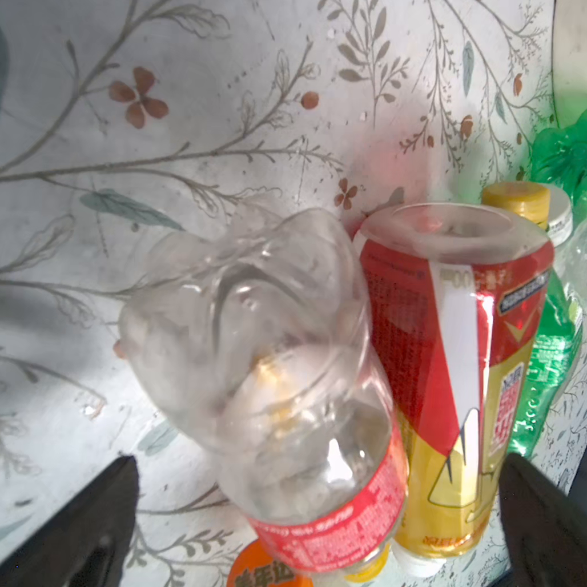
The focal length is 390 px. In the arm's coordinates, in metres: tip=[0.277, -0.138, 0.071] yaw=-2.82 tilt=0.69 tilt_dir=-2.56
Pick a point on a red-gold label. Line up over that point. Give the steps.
Red-gold label: at (329, 544)
Spot straight below the gripper: (300, 467)
Gap right in the image ≈ 0.009 m
Gap up in the image ≈ -0.030 m
Image right, in the arm's axes = (cos(yaw), sin(yaw)) = (cos(-2.82), sin(-2.82)) = (-0.949, -0.316)
Image up, in the arm's axes = (-sin(yaw), cos(yaw)) = (0.316, -0.949)
Move = gap right * image right + gap up * image up = 0.009 * (-0.949, -0.316) + (-0.030) * (0.316, -0.949) = (-0.018, 0.026) m
New position = tip + move = (0.277, -0.138) + (-0.018, 0.026) = (0.259, -0.112) m
Distance to move = sqrt((-0.018)^2 + 0.026^2) = 0.032 m
Lined up to begin with (within 0.02 m)? 0.032 >= 0.02, so no
